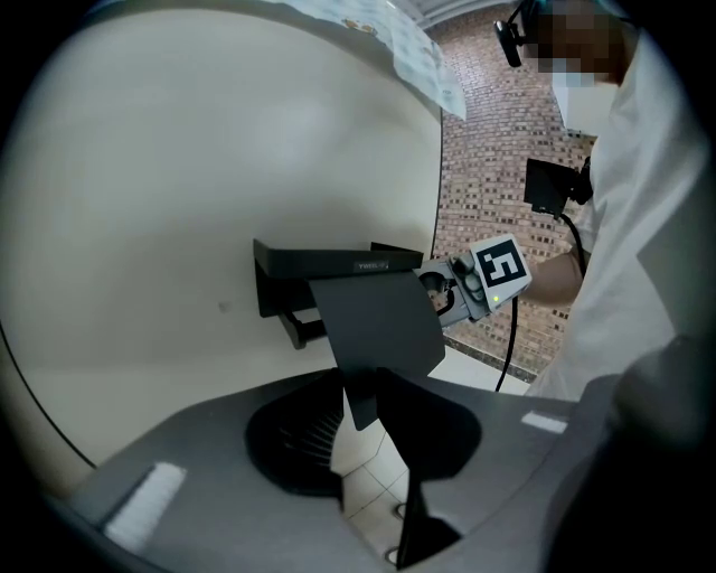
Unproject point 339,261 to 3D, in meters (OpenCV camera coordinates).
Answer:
(-0.012, -0.016, 0.120)

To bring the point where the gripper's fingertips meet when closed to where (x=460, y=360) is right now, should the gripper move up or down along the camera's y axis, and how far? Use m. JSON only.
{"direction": "down", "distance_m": 0.707}

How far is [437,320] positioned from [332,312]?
4.17 inches

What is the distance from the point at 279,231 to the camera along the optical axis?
0.597 ft

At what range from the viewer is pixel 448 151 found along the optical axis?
61.51 inches

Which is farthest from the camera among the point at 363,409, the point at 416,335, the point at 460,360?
the point at 460,360

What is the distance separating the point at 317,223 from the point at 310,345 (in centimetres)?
18.3

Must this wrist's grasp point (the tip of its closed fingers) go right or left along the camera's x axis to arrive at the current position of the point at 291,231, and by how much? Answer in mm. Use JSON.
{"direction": "left", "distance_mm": 86}

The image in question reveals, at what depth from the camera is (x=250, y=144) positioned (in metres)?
0.133

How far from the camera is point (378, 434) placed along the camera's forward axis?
51.5 centimetres

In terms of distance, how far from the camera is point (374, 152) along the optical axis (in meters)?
0.229

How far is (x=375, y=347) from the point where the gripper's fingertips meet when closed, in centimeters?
1.1

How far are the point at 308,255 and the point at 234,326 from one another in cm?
15.0

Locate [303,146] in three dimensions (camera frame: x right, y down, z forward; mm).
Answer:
(-64, -170, 167)

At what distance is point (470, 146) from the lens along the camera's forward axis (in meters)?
1.352

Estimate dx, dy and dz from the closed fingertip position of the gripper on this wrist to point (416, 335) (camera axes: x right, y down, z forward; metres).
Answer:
(0.044, -0.009, 0.025)

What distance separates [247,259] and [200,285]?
0.197 feet

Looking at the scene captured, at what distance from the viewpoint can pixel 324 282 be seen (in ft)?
0.384

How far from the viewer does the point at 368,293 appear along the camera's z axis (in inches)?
5.02

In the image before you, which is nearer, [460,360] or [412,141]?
[412,141]

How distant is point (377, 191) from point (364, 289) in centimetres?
20.2

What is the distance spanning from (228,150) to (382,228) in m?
0.242

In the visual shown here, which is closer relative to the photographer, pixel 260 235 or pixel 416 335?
pixel 416 335

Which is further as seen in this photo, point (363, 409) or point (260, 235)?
point (260, 235)

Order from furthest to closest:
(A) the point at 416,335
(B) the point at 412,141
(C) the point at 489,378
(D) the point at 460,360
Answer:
(D) the point at 460,360 → (C) the point at 489,378 → (B) the point at 412,141 → (A) the point at 416,335

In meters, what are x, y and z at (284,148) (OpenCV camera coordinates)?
(-0.083, -0.159, 0.156)

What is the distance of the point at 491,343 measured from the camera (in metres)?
1.321
